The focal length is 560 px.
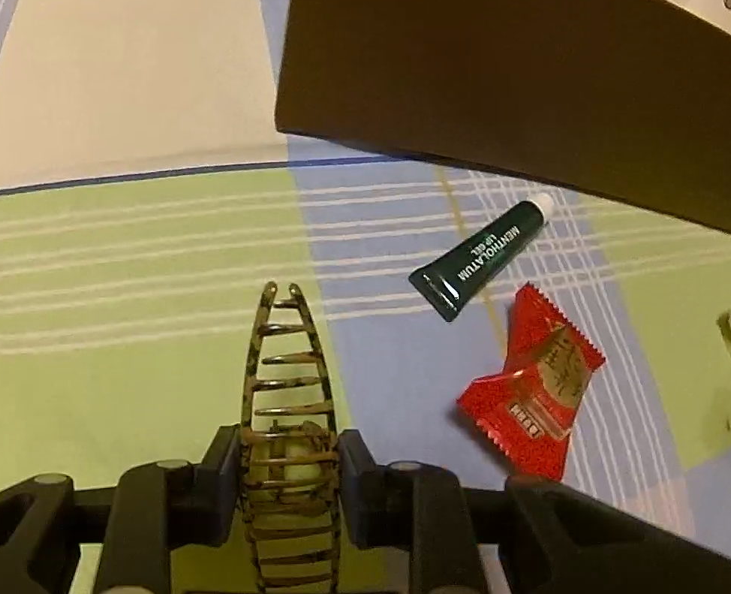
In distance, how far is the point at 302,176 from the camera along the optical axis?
240mm

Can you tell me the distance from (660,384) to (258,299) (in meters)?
0.192

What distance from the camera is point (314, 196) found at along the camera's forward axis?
0.238 metres

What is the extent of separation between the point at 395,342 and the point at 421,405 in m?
0.027

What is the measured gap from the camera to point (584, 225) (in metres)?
0.270

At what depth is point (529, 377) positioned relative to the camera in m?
0.193

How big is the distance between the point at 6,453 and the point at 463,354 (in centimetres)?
18.0

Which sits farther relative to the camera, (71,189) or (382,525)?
(71,189)

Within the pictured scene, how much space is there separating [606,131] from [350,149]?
12.0 centimetres

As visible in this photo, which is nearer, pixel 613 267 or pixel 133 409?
pixel 133 409

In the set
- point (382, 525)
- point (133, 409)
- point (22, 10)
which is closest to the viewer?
point (382, 525)

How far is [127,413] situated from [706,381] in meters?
0.271

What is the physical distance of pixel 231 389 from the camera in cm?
19.8

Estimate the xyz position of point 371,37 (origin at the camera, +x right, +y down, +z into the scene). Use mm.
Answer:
(4, -96, 193)

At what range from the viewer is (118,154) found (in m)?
0.223

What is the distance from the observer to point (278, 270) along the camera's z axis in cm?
22.0

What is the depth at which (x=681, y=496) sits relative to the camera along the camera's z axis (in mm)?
220

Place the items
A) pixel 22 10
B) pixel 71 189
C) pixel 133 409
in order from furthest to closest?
1. pixel 22 10
2. pixel 71 189
3. pixel 133 409

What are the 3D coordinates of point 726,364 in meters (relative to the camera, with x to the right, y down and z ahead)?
(0.198, 0.035, 0.258)

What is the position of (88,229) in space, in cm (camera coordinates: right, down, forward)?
(-11.2, -2.8, 20.6)

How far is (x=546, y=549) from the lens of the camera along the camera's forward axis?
0.072m

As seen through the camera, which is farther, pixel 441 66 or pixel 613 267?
pixel 613 267

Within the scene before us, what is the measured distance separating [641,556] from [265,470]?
0.092 metres
